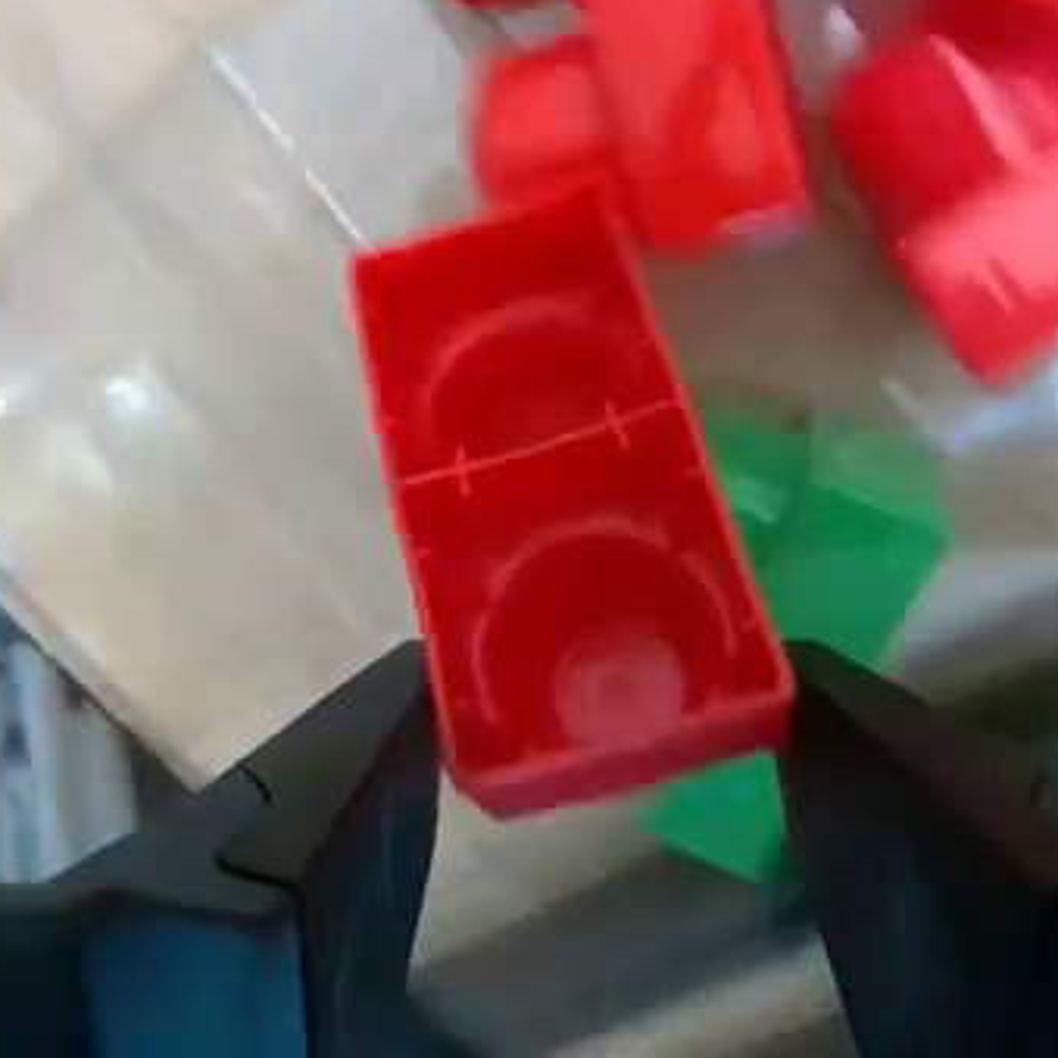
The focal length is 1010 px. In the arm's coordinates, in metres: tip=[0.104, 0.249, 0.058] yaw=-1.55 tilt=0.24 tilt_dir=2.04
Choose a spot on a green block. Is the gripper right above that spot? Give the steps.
Green block: at (834, 491)
Going straight down, the gripper lands at: (613, 671)
Gap right in the image ≈ 0.024 m
Gap up in the image ≈ 0.009 m
Image right, in the arm's axes = (cos(yaw), sin(yaw)) = (cos(-1.55), sin(-1.55)) = (0.021, -1.000)
Image up, in the arm's axes = (-sin(yaw), cos(yaw)) = (1.000, 0.021)
Move = gap right × image right + gap up × image up = 0.024 × (0.021, -1.000) + 0.009 × (1.000, 0.021) = (0.010, -0.024) m
New position = tip + move = (0.104, 0.249) + (0.010, -0.024) = (0.114, 0.225) m
Distance to move = √(0.010² + (-0.024)²) = 0.026 m
Lined up (within 0.02 m)? 0.026 ≥ 0.02, so no
